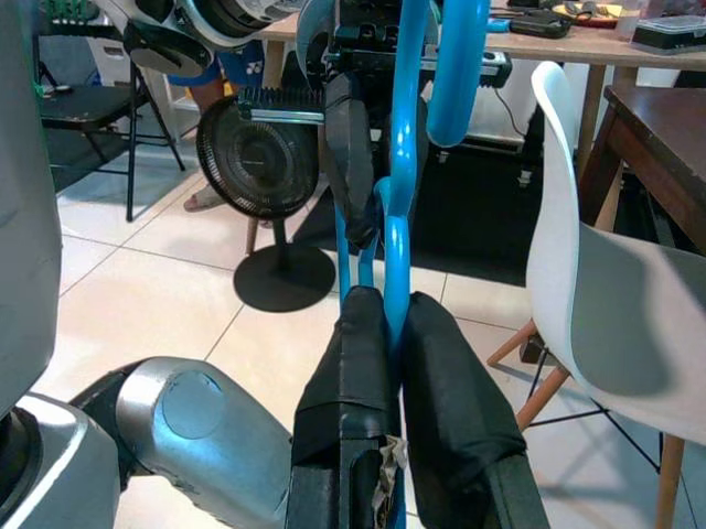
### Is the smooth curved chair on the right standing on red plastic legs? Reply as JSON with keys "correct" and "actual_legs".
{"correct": false, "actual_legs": "light brown, wooden-looking legs"}

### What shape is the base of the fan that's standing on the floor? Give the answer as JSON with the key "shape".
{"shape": "round"}

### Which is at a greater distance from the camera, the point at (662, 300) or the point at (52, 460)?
point at (662, 300)

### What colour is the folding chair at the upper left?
The folding chair is black.

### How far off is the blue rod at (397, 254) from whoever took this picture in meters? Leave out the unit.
0.104

